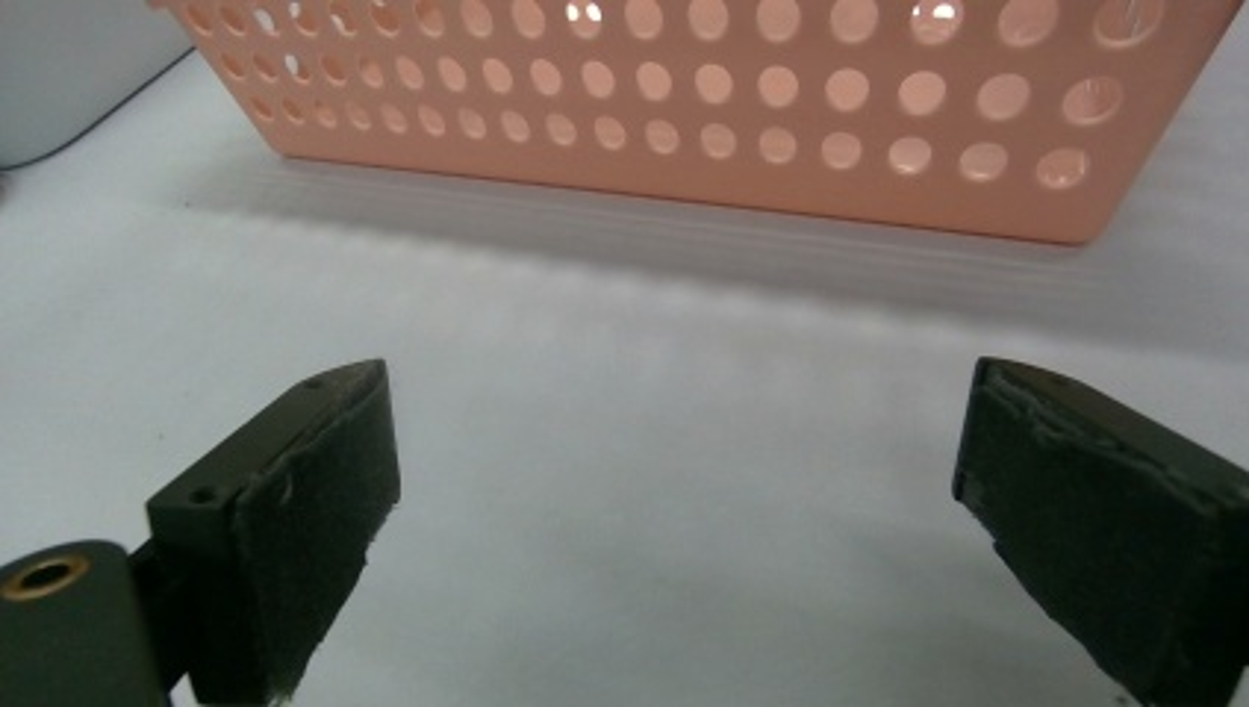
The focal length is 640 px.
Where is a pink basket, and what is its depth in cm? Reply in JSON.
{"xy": [938, 113], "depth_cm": 13.4}
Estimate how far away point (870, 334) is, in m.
0.143
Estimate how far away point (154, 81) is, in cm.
31.7
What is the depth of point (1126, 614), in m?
0.065
